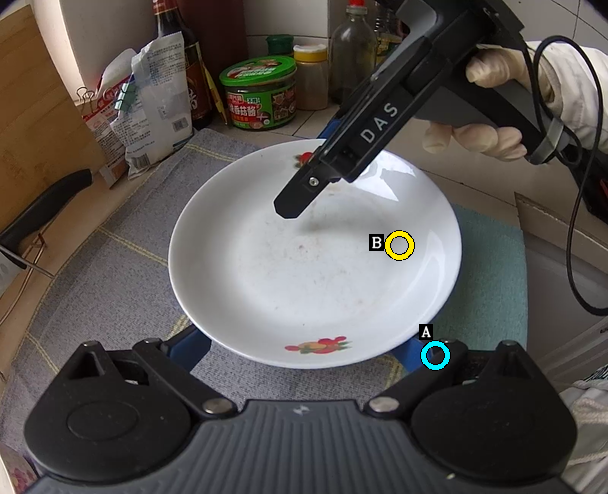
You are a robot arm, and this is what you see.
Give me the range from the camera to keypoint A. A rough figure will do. approximately 0.08 m
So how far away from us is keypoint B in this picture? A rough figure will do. approximately 0.17 m
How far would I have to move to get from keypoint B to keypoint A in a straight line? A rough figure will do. approximately 0.09 m
